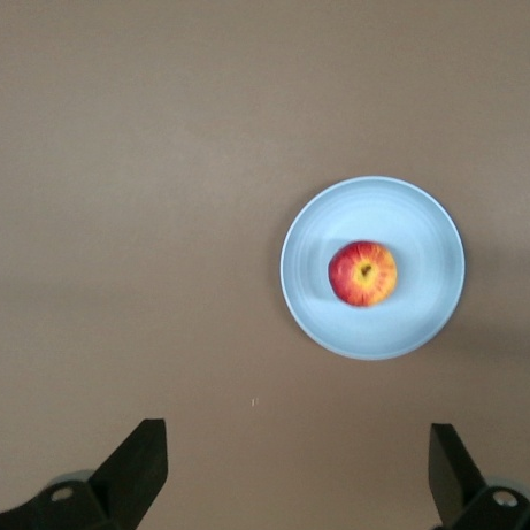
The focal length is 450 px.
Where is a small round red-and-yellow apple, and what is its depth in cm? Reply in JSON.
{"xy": [362, 270], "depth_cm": 44.5}
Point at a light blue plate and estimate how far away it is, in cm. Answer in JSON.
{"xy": [383, 209], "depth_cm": 49.0}
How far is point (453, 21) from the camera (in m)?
0.468
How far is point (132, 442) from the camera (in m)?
0.131
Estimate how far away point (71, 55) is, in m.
0.480
